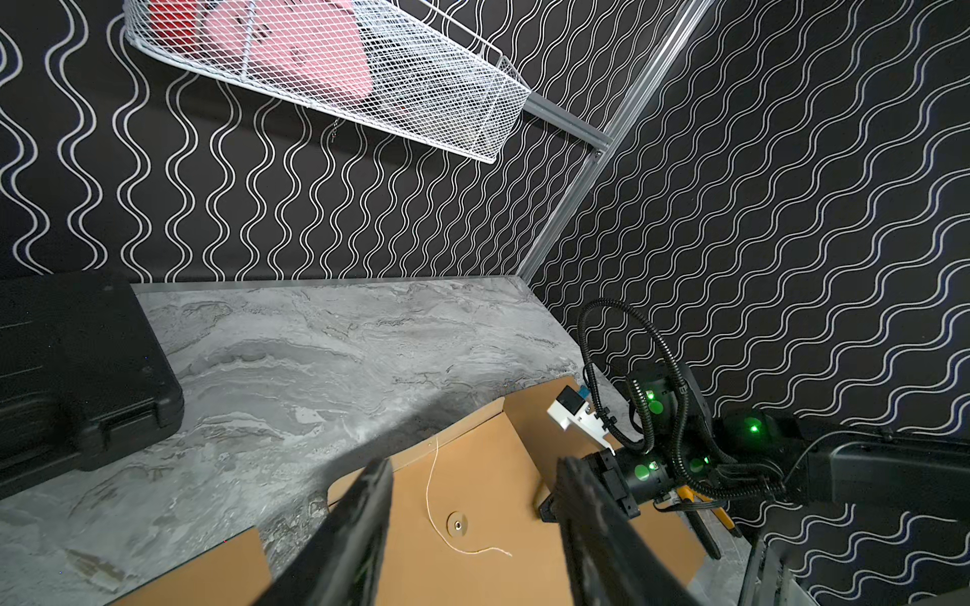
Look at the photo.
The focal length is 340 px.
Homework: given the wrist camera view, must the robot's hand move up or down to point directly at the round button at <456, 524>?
down

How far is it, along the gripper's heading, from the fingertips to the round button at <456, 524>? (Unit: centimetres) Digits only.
17.7

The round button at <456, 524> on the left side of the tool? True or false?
true

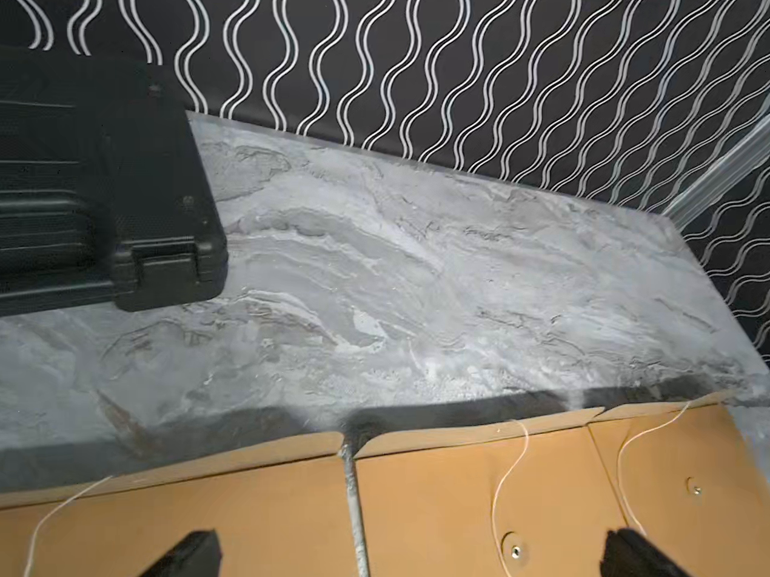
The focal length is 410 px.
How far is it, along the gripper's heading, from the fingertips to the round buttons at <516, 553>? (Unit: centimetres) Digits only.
14.2

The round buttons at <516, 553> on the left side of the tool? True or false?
false

